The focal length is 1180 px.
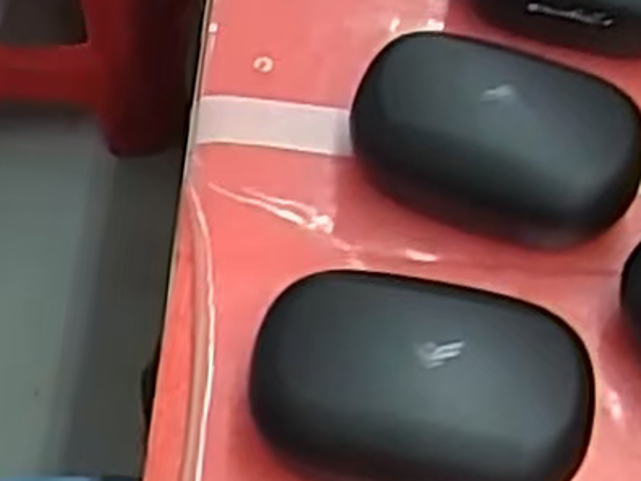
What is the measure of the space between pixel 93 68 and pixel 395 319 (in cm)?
107.2

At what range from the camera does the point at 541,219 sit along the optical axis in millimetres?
344

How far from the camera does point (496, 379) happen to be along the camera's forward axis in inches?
11.23

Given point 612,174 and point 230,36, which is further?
point 230,36

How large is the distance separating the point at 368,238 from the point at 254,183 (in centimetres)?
4.0

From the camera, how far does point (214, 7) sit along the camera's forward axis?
0.414 m

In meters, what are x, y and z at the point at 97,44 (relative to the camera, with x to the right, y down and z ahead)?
(-0.241, -0.213, 1.286)

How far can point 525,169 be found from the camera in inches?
13.17

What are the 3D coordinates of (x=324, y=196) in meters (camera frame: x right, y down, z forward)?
(0.001, -0.014, 0.365)

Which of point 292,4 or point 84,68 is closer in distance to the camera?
point 292,4

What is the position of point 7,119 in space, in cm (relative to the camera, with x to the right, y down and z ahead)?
(-36.3, -14.1, 137.6)

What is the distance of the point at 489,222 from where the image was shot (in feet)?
1.162

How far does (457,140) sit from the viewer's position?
33.5 cm

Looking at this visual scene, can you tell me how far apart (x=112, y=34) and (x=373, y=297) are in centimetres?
102.5

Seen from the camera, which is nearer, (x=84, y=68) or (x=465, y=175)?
(x=465, y=175)

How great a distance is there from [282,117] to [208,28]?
0.166 ft

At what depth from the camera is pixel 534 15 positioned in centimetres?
38.9

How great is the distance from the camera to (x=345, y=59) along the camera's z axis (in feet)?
1.297

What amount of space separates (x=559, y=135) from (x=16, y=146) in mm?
1134

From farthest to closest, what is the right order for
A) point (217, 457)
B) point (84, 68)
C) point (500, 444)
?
point (84, 68), point (217, 457), point (500, 444)

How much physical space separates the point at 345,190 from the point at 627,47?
110 millimetres

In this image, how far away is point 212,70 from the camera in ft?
1.282

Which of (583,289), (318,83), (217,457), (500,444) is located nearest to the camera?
(500,444)
